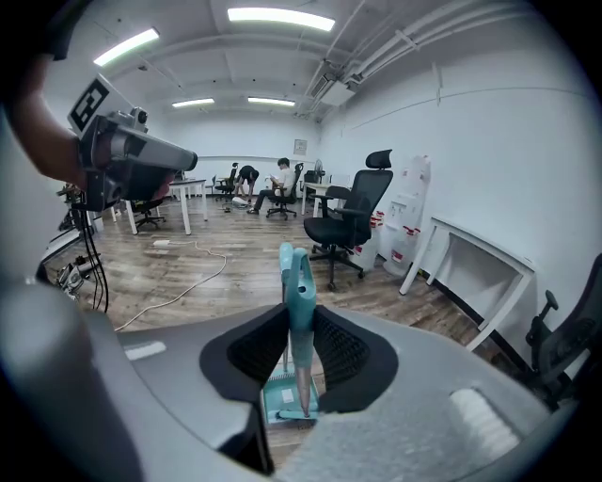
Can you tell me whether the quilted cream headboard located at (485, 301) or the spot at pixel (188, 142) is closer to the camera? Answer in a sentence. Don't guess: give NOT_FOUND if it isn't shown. NOT_FOUND
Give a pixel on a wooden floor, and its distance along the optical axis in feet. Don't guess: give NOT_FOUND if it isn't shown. (187, 274), 3.5 feet
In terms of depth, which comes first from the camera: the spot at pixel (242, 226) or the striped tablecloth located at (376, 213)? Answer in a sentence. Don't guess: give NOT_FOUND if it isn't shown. NOT_FOUND
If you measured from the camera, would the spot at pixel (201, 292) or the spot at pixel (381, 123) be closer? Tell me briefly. Going with the spot at pixel (201, 292).
